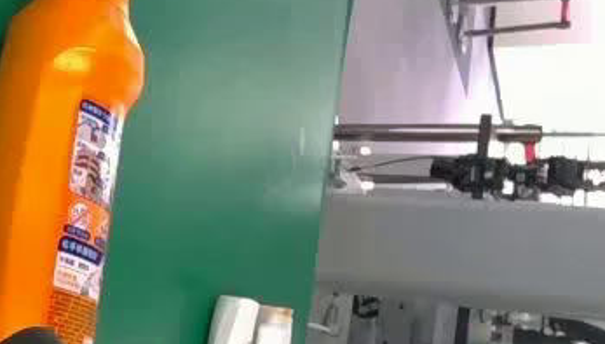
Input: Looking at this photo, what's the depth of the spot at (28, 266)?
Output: 35.0 centimetres
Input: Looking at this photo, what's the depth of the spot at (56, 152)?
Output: 37.3 centimetres
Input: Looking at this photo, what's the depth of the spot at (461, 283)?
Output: 164.2 centimetres
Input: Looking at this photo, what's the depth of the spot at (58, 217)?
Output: 36.5 centimetres
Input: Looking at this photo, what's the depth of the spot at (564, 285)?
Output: 159.2 centimetres
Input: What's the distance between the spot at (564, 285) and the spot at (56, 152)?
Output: 139.3 centimetres
